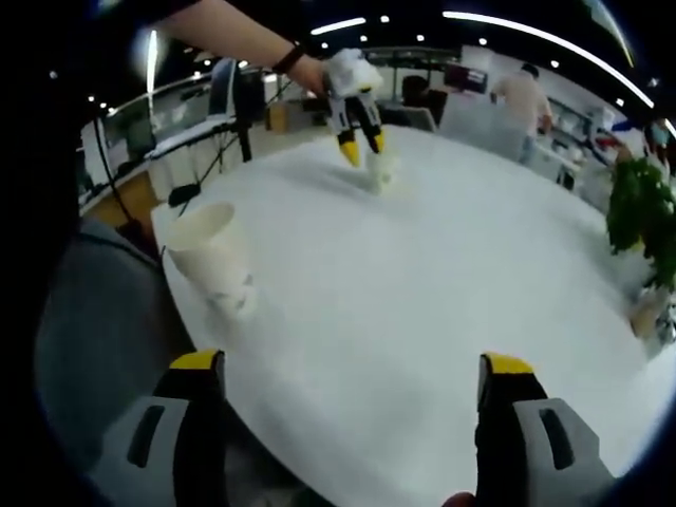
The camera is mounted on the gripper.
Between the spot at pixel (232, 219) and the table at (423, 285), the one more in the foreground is the spot at pixel (232, 219).
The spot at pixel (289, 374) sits 17.1 cm from the camera.
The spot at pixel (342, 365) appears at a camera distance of 17.9 cm.
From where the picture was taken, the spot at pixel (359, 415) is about 14.5 cm away.
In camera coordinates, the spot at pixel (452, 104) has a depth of 87.0 cm.
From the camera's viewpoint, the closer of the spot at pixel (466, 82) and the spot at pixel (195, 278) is the spot at pixel (195, 278).
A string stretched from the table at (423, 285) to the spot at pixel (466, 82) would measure 313.9 cm.
